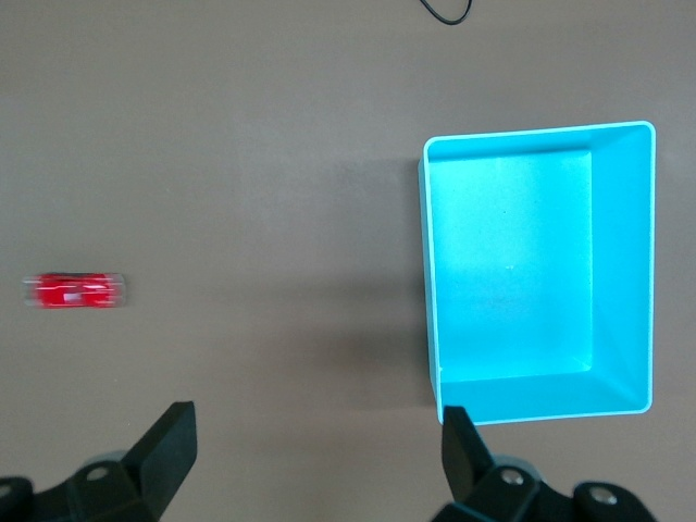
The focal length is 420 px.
Which of the surface at (651, 170) and the surface at (11, 188) is the camera farther from? Of the surface at (651, 170) and the surface at (11, 188), the one farther from the camera is the surface at (11, 188).
What's the z-distance of the surface at (344, 174) from the camera? The surface at (344, 174) sits 53.8 cm from the camera.
What distance separates the surface at (513, 259) from the camera? The surface at (513, 259) sits 54.9 cm from the camera.
